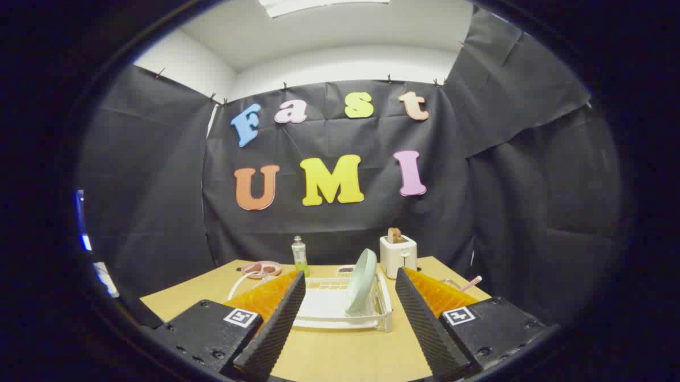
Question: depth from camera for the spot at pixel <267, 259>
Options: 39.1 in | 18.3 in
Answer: 39.1 in

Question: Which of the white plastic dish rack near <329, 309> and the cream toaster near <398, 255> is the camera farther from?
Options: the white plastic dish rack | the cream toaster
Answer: the cream toaster

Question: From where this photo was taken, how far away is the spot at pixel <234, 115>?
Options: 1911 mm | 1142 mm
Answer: 1142 mm

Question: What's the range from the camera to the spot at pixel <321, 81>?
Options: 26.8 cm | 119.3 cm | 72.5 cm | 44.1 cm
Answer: 119.3 cm

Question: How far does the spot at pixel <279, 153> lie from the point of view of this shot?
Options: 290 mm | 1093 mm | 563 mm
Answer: 1093 mm

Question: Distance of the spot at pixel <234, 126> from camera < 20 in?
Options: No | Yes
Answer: No

